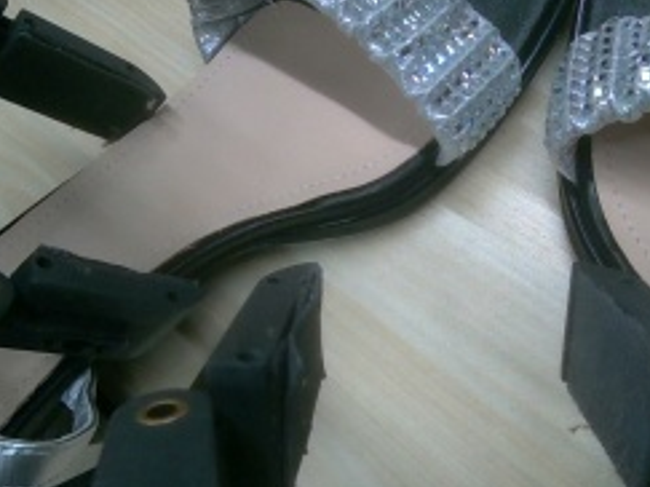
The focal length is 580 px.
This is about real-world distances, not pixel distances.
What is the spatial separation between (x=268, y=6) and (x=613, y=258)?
0.13m

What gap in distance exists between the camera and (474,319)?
0.15m

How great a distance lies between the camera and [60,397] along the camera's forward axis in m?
0.14

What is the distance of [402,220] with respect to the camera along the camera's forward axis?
6.50 inches

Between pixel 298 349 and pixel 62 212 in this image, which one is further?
pixel 62 212

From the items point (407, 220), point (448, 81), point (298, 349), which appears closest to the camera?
point (298, 349)

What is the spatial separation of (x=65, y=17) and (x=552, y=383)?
22.2cm

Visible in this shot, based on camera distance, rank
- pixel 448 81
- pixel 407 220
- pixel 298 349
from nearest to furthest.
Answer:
1. pixel 298 349
2. pixel 448 81
3. pixel 407 220

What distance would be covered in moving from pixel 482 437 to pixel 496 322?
0.03 m

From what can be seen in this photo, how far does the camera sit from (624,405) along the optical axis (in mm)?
76

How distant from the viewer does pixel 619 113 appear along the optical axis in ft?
0.39

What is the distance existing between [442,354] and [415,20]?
0.08 m

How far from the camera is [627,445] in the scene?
7.5 centimetres

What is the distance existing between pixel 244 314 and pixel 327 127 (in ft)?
0.31

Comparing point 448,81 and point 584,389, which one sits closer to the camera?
point 584,389

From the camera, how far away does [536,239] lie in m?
0.15

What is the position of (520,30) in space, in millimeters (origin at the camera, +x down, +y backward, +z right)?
(-58, -156, 54)

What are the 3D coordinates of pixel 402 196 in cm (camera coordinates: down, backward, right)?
(-1.3, -15.8, 2.2)

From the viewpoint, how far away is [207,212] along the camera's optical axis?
16.7 centimetres

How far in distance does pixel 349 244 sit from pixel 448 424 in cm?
5.7

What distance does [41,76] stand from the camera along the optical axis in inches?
6.46

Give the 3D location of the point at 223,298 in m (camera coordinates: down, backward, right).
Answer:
(0.016, -0.176, -0.029)

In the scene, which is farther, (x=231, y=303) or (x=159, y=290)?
(x=231, y=303)
